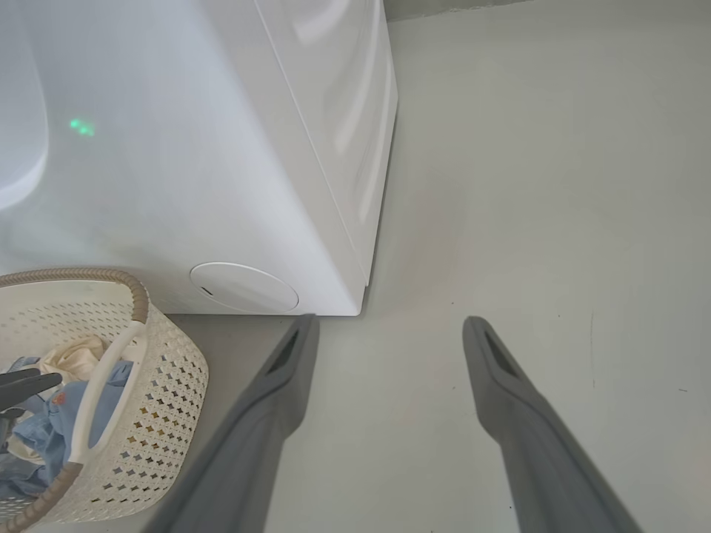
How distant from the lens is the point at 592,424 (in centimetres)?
29.9

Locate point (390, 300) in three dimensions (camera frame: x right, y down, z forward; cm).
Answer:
(4.0, 3.7, 41.6)

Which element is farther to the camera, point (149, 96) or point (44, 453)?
point (44, 453)

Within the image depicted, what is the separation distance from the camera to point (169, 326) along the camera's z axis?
35.7 cm

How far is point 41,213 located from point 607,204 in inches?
22.09

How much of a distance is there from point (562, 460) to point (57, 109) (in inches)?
10.86

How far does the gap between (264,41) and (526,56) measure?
1.976ft

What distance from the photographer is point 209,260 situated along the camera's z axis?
333 mm

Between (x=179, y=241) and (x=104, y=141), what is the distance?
10.3cm

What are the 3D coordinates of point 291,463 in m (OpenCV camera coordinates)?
(-0.059, 0.182, 0.348)

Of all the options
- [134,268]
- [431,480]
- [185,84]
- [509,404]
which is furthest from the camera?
[134,268]

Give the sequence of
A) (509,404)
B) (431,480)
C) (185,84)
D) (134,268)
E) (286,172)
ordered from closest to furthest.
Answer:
(509,404) < (185,84) < (286,172) < (431,480) < (134,268)

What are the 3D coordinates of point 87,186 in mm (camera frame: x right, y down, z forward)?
(-187, -56, 266)

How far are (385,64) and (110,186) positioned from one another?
1.319ft

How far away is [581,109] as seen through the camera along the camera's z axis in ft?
1.69

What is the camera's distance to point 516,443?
0.07 m

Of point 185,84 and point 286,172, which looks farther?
point 286,172

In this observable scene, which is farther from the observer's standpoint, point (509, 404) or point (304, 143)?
point (304, 143)

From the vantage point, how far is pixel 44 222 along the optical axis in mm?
320

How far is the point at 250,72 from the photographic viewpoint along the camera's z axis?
18.9 cm

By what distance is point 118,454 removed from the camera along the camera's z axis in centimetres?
28.9

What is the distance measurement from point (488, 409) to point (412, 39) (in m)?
0.83

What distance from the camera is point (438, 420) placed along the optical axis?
13.17 inches
